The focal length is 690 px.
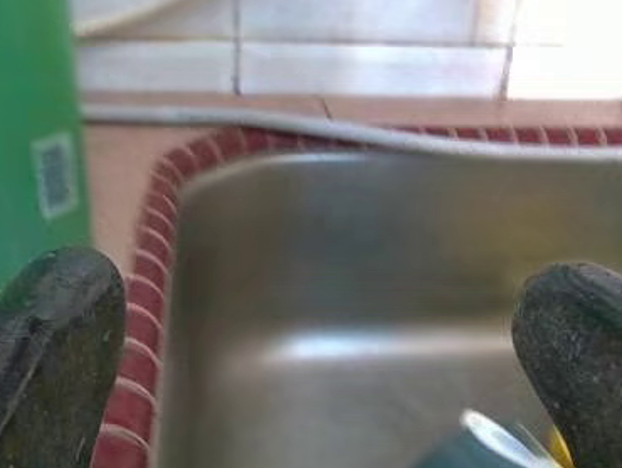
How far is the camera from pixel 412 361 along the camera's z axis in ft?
1.50

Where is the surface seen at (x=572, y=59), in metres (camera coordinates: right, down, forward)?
(0.187, -0.125, 0.494)

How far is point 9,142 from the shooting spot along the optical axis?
0.20 meters

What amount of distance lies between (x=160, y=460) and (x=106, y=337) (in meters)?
0.11

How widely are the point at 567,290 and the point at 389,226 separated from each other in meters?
0.34

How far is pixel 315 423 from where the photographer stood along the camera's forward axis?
0.41 m

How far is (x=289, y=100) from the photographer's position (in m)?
0.47

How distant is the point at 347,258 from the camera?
0.43 m

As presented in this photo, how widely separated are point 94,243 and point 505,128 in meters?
0.28

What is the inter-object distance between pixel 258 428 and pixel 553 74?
1.064ft

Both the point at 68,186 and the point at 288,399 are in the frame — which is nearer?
the point at 68,186

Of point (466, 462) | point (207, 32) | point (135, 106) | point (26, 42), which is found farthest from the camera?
point (207, 32)

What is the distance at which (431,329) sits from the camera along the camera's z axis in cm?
46.6

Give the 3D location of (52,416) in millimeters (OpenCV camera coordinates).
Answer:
(-29, 20, 73)

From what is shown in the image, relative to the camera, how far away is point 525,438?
0.32 metres

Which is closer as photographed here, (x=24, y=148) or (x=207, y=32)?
(x=24, y=148)

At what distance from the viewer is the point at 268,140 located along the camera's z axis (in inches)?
15.91

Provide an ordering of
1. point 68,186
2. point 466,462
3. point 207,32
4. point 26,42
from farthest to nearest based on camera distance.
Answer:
point 207,32, point 466,462, point 68,186, point 26,42

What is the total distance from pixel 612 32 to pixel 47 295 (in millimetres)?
500

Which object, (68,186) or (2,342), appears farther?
(68,186)

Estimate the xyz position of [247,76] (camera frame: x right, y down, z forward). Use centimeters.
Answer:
(-4.4, -10.9, 46.7)

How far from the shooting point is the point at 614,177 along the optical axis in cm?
43.2

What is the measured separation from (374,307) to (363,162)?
10.3 cm
